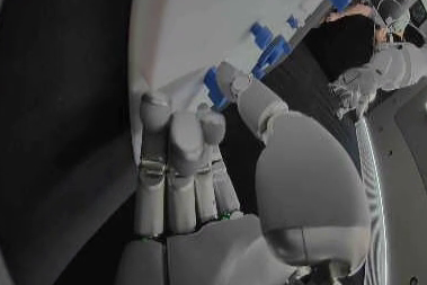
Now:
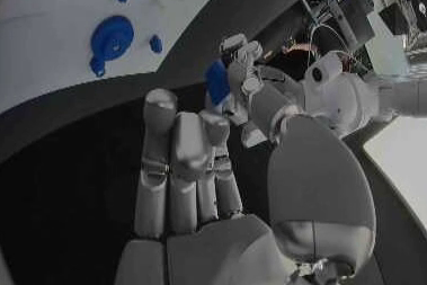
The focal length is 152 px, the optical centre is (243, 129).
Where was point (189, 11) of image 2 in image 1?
[305, 18]
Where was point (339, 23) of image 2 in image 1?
out of view
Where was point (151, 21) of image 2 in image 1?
[288, 32]
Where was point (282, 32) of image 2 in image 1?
out of view
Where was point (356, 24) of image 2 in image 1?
out of view
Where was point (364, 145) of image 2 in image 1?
out of view
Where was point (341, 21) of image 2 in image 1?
out of view
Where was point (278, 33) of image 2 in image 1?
out of view
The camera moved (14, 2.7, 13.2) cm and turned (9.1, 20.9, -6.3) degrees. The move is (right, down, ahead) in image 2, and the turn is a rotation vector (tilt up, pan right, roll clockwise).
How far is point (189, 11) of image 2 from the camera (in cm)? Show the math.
In image 1: (305, 18)
Lens distortion: too large to triangulate
Estimated depth ≈ 23.9 cm
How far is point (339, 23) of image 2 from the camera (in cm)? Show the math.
In image 1: out of view, so can't triangulate
Estimated depth ≈ 103.1 cm
